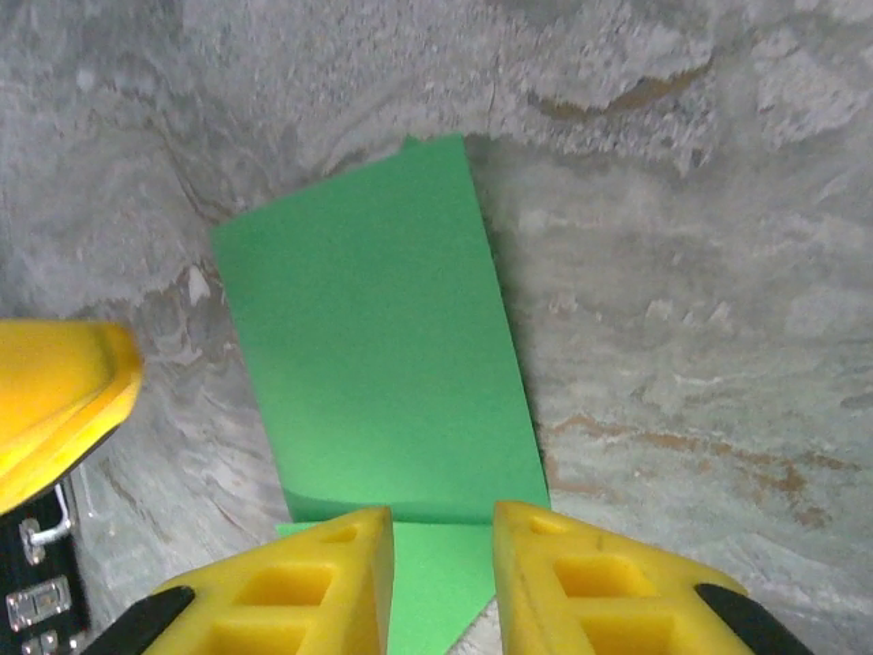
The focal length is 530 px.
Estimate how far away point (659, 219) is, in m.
0.109
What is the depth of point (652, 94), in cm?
10.8
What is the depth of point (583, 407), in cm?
12.6
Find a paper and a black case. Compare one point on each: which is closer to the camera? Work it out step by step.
Paper: pixel (362, 287), depth ≈ 15.7 cm
Black case: pixel (44, 572), depth ≈ 44.6 cm
Depths: 15.7 < 44.6
Closer: paper
